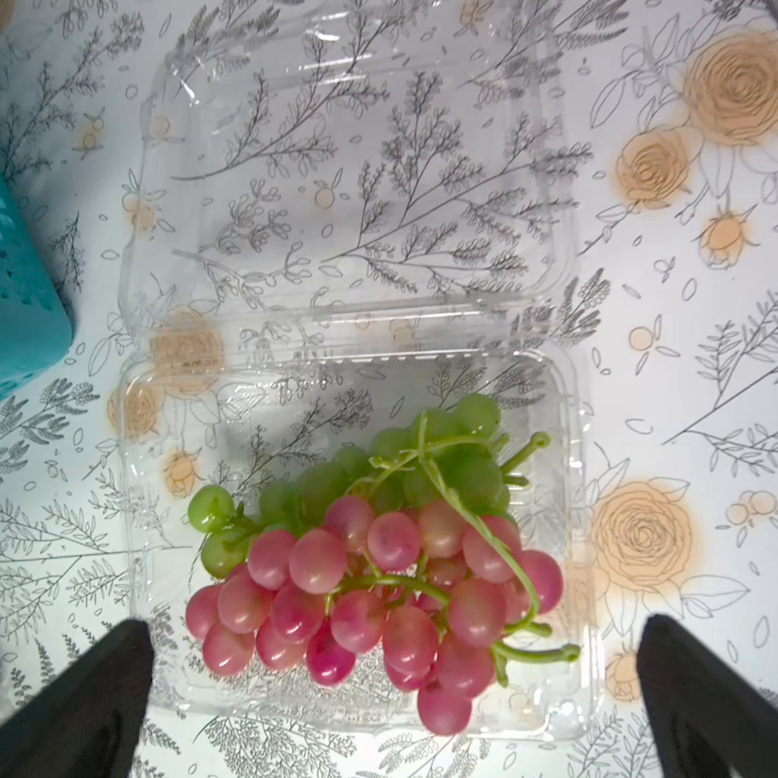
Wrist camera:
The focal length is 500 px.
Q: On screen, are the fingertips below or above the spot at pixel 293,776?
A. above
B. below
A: A. above
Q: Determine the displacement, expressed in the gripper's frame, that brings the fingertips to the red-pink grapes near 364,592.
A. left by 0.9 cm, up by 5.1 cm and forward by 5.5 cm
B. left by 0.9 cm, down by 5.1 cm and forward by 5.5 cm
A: B. left by 0.9 cm, down by 5.1 cm and forward by 5.5 cm
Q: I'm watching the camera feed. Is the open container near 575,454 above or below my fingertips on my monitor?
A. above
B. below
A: A. above
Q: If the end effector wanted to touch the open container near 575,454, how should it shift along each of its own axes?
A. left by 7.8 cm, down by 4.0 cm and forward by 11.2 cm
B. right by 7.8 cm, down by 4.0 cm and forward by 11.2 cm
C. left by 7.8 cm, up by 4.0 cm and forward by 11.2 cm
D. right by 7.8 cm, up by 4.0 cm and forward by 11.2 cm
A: B. right by 7.8 cm, down by 4.0 cm and forward by 11.2 cm
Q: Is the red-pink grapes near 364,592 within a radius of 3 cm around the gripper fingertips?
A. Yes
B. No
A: B. No
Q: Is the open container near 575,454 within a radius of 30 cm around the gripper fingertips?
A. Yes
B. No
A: A. Yes
